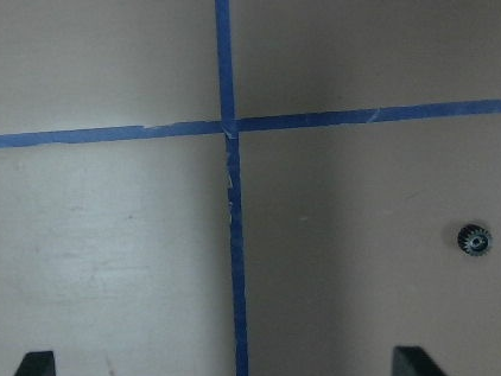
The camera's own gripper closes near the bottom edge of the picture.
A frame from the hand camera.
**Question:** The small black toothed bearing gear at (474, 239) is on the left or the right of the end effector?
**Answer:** right

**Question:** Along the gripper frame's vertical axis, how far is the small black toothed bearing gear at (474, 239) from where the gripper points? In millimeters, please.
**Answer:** down by 20 mm

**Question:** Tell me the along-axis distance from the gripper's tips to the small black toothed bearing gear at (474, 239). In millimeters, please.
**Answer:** 226 mm

